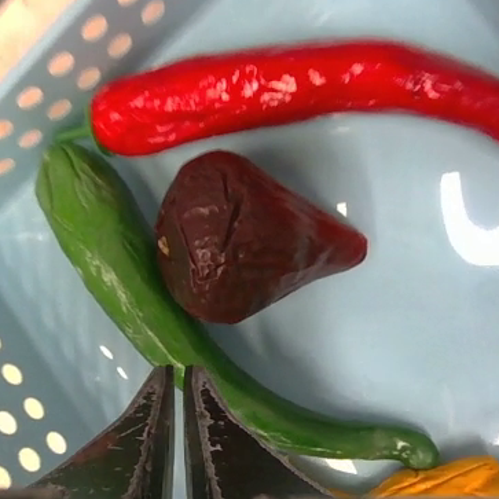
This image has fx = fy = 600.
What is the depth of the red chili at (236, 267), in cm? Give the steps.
Actual size ≈ 4.5 cm
Edge pixels: (202, 320), (287, 189)
Size in the image = √((287 − 202)² + (320 − 189)²) = 156 px
Depth = focal length × actual size ÷ size in the image = 600 × 4.5 ÷ 156 = 17.3 cm
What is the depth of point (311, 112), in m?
0.172
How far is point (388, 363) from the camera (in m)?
0.193
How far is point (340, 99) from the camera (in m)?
0.166
